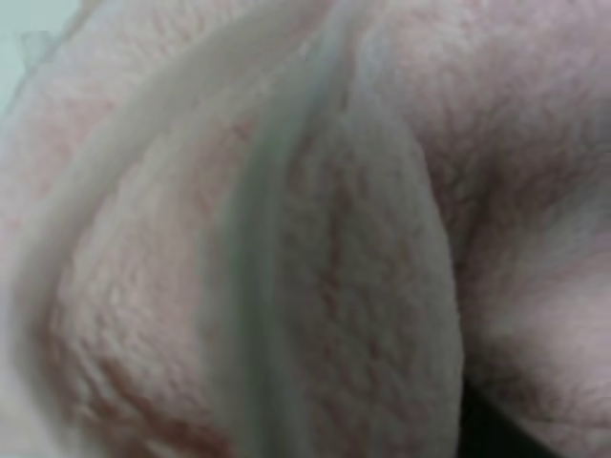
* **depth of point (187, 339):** 4.0 inches
